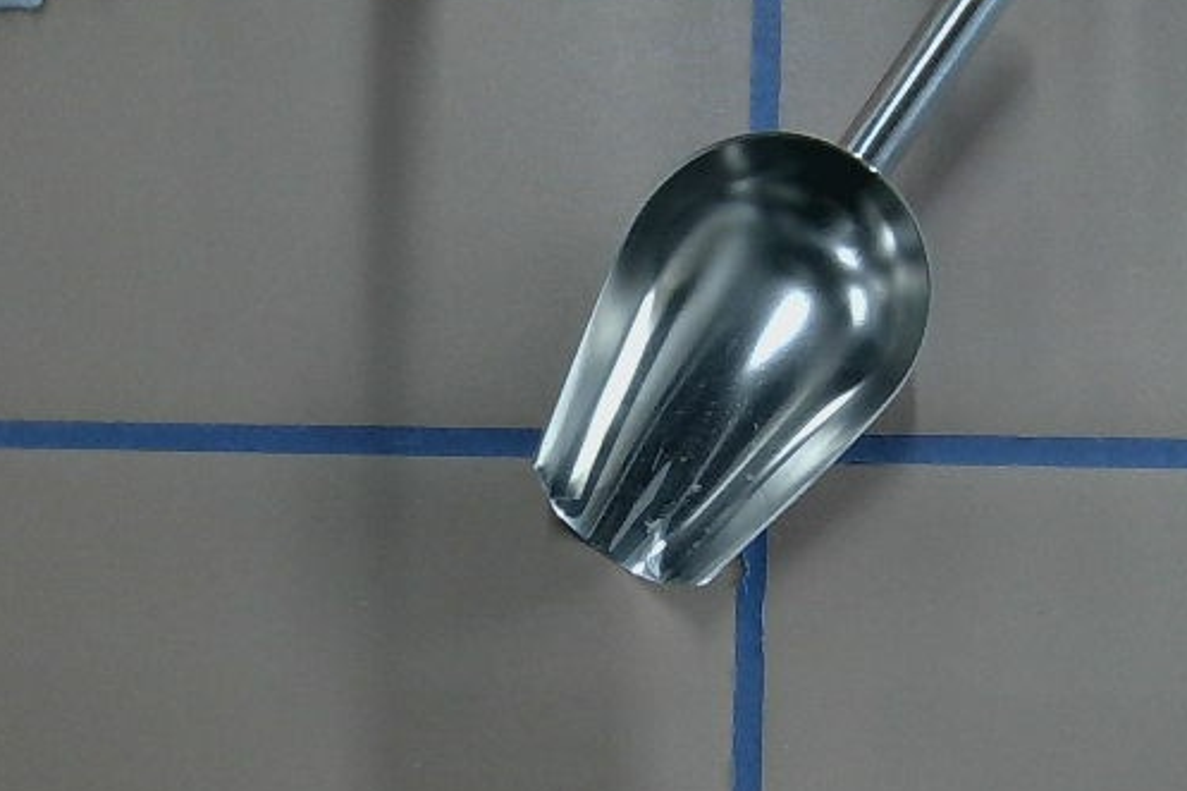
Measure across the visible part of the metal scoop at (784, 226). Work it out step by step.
Physical span ≈ 8.5 cm
Opposite edges: (669, 179), (930, 286)
Apparent span = √((930 - 669)² + (286 - 179)²) = 282 px
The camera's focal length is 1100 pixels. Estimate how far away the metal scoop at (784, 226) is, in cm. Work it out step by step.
Distance = focal length × physical span / apparent span = 1100 × 8.5 / 282 = 33.2 cm
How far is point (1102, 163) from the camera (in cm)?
36.7
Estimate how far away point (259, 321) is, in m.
0.385
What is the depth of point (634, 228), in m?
0.338
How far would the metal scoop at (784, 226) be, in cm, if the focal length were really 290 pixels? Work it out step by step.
Distance = focal length × physical span / apparent span = 290 × 8.5 / 282 = 8.7 cm
